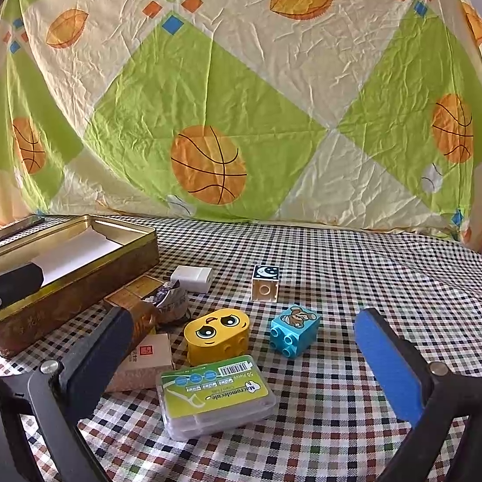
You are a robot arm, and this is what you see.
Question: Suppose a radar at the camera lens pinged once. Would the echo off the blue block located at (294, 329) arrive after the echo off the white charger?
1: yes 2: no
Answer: 2

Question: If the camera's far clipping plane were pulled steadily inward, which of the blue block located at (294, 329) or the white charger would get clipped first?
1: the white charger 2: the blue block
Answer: 1

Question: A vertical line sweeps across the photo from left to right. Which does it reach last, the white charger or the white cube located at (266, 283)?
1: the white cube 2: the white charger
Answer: 1

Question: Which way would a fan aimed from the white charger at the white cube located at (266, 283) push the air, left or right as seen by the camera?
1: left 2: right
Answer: 2

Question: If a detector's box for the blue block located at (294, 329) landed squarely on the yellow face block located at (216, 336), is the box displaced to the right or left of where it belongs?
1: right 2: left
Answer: 2

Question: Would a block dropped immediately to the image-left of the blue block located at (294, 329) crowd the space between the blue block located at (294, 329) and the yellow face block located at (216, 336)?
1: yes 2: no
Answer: 1

